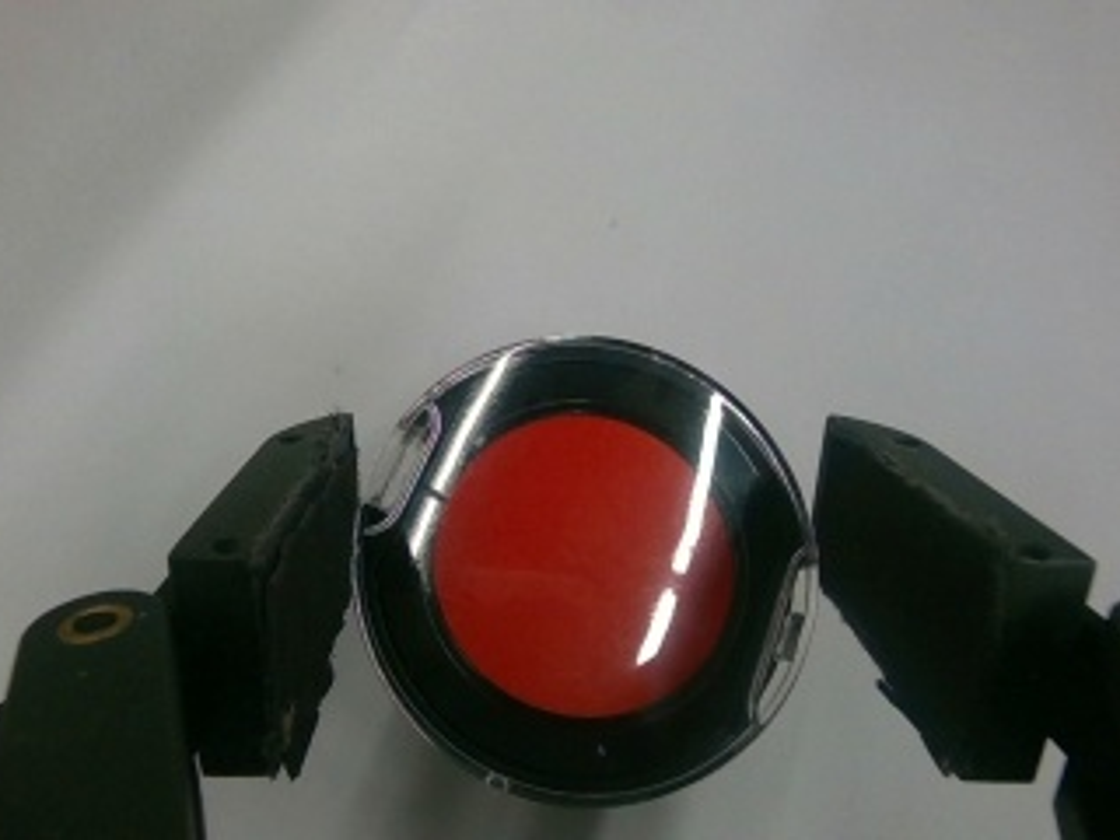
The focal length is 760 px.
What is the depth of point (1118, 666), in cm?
6.1
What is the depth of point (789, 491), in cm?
9.1
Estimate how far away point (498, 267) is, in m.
0.172
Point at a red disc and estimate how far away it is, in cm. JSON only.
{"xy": [579, 540], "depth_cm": 8.5}
